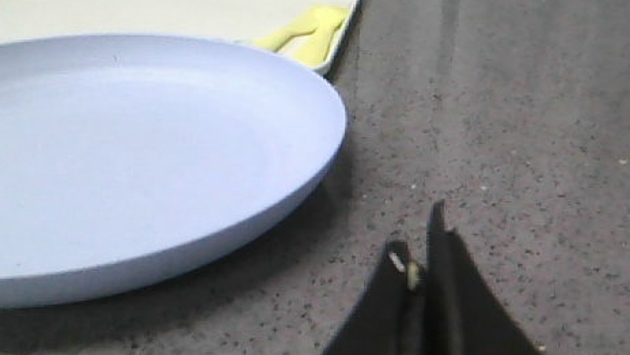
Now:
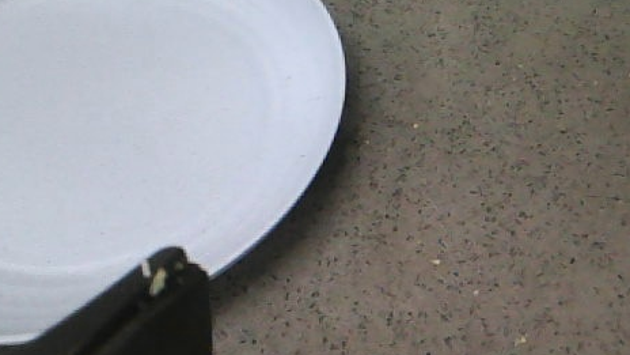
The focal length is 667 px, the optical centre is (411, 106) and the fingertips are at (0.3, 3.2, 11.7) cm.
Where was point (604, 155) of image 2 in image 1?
[606, 212]
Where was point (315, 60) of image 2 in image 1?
[317, 122]
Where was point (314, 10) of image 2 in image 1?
[323, 90]
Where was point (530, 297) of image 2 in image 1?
[544, 315]
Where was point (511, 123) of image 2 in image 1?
[508, 188]
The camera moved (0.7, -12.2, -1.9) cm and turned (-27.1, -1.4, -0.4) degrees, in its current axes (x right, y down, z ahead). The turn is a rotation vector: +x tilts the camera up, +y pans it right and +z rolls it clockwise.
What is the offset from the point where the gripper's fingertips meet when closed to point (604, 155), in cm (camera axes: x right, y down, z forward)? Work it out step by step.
Match in image 1: (606, 212)
Lens distortion: small
Without the rotation = (606, 212) rotated by (27.1, 1.4, 0.4) degrees = (632, -111)
Shift in y = -111 − 155 = -266 px
Pixels from centre = -111 − 106 = -217 px
Depth = (focal length × move down − pixels from centre × move ahead) / shift = (667 × (-12.2) − (-217) × (-1.9)) / (-266) = (-8137.4 − 412.3) / (-266) = -8549.7 / (-266) = 32.1 cm
Right of the camera = (x − centre x) × depth / focal length = (604 − 411) × 32.1 / 667 = 9.3 cm
Down from the camera = (y − centre y) × depth / focal length = (155 − 106) × 32.1 / 667 = 2.4 cm
Offset = (right, down, depth) − fingertips = (9.3, 2.4, 32.1) − (0.3, 3.2, 11.7) = (9.0, -0.8, 20.4) cm
Between the fingers? no
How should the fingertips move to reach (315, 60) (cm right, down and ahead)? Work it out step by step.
Match in image 1: (317, 122)
Lens distortion: small
Without the rotation = (317, 122) rotated by (27.1, 1.4, 0.4) degrees = (326, -216)
Shift in y = -216 − 60 = -276 px
Pixels from centre = -216 − 106 = -322 px
Depth = (focal length × move down − pixels from centre × move ahead) / shift = (667 × (-12.2) − (-322) × (-1.9)) / (-276) = (-8137.4 − 611.8) / (-276) = -8749.2 / (-276) = 31.7 cm
Right of the camera = (x − centre x) × depth / focal length = (315 − 411) × 31.7 / 667 = -4.6 cm
Down from the camera = (y − centre y) × depth / focal length = (60 − 106) × 31.7 / 667 = -2.2 cm
Offset = (right, down, depth) − fingertips = (-4.6, -2.2, 31.7) − (0.3, 3.2, 11.7) = (-4.9, -5.4, 20.0) cm
Between the fingers? no
